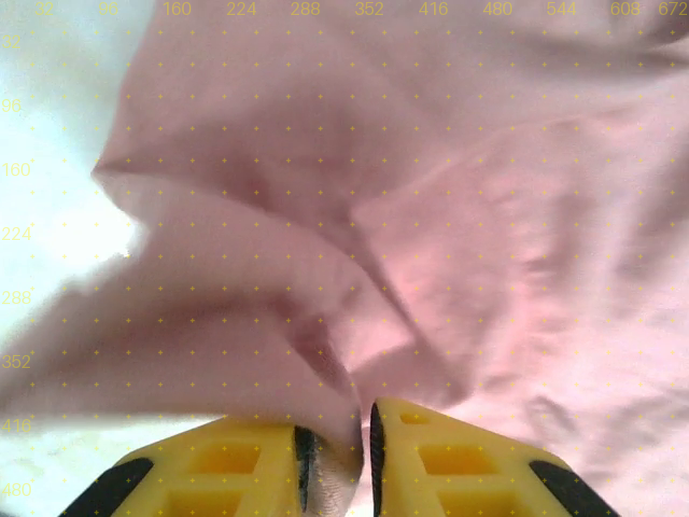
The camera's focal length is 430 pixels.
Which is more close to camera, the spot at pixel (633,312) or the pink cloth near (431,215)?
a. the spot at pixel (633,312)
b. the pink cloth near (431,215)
b.
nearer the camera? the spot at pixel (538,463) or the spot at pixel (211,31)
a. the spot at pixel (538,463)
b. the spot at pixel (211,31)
a.
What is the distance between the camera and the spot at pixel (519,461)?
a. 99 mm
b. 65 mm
b.
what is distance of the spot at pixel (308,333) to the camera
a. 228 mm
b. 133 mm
b.
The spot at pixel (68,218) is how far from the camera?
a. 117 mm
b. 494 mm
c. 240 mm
a.
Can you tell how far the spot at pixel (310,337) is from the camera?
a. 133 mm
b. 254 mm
a.
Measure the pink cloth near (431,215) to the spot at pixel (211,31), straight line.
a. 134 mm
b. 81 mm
b.
